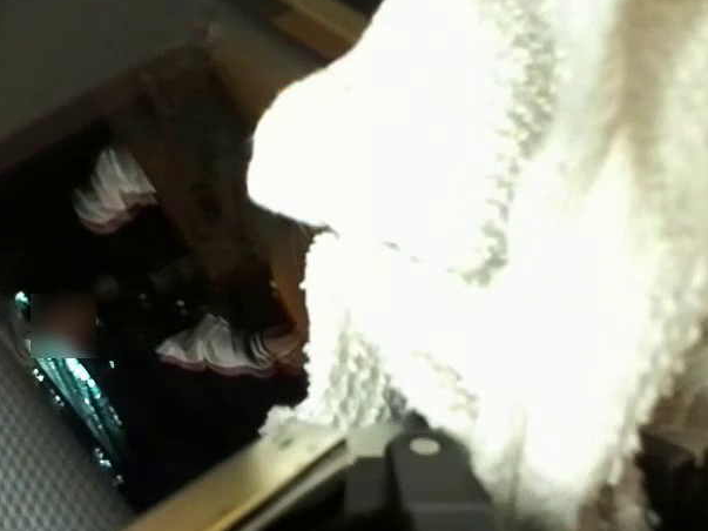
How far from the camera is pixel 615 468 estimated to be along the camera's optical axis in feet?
0.40

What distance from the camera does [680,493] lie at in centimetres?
12.1

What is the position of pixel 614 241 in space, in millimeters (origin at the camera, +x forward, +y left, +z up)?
(122, -36, 3)

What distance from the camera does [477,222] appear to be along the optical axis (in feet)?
0.41

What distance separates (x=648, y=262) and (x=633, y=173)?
0.043ft

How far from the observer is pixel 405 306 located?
0.13 m

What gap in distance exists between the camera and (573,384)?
121 millimetres

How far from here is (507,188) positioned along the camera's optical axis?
126 millimetres

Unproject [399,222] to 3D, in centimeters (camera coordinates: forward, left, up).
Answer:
(13.0, -0.7, 0.6)

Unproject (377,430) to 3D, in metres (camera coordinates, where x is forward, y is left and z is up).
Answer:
(0.130, -0.004, -0.025)

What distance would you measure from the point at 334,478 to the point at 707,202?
0.212 feet

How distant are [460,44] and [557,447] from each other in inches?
2.33

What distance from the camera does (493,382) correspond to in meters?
0.13

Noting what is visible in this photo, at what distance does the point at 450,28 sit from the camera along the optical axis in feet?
0.42

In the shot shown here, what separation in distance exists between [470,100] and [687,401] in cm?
5.7

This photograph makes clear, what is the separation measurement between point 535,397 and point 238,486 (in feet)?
0.14

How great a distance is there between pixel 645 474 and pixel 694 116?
0.05 m

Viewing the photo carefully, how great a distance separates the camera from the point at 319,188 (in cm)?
13.7

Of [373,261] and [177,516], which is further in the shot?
[373,261]
